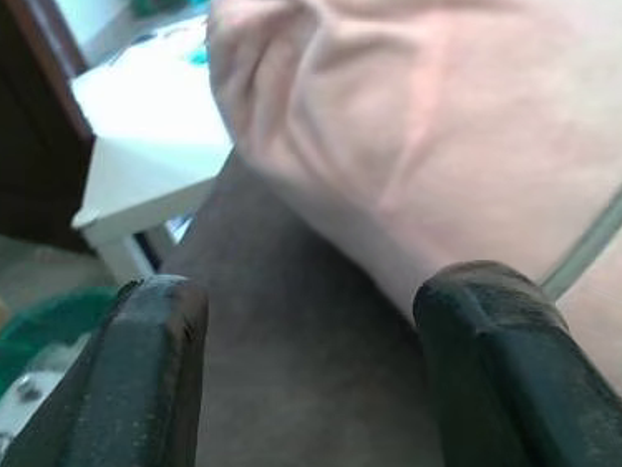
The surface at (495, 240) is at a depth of 29 cm.
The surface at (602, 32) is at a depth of 33 cm.
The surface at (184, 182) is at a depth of 101 cm.
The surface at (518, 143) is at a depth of 29 cm.
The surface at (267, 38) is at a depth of 30 cm.
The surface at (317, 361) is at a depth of 38 cm.
